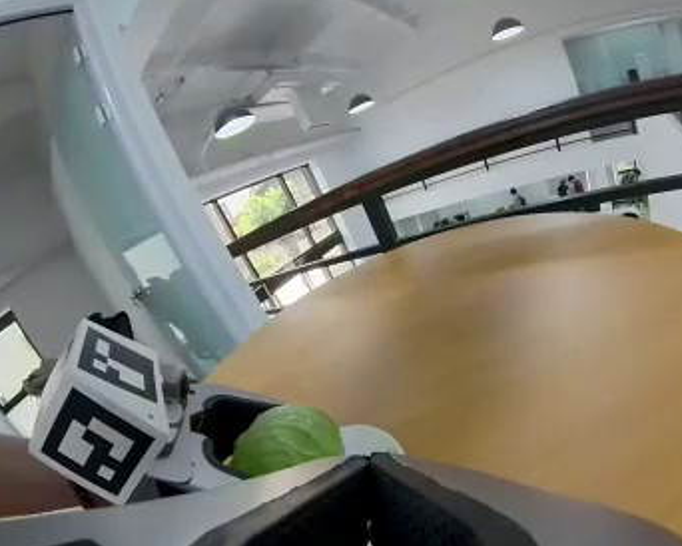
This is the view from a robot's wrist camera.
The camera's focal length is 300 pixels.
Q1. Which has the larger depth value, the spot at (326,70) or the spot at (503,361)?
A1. the spot at (326,70)

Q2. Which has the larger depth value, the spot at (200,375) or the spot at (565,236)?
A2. the spot at (200,375)

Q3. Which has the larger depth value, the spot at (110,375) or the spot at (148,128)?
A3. the spot at (148,128)

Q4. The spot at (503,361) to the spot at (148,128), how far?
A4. 1515 mm

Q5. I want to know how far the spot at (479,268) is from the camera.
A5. 525 mm

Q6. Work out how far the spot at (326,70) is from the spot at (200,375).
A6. 5563 mm

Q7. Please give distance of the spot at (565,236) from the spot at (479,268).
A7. 179 mm

